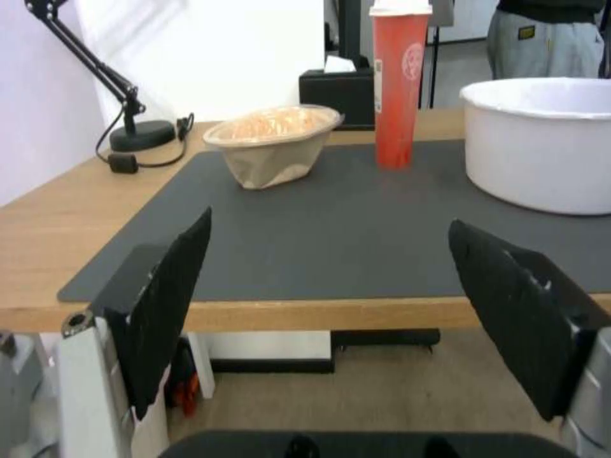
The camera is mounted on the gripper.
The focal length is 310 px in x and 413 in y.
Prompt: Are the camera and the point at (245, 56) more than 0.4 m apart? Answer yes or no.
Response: Yes.

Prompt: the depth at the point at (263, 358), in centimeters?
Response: 126.1

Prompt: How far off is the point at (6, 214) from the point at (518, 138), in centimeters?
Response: 71.0

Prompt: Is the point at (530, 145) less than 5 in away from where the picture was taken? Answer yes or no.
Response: No.

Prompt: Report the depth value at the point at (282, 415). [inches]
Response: 43.2

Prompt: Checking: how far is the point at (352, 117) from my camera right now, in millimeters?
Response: 699

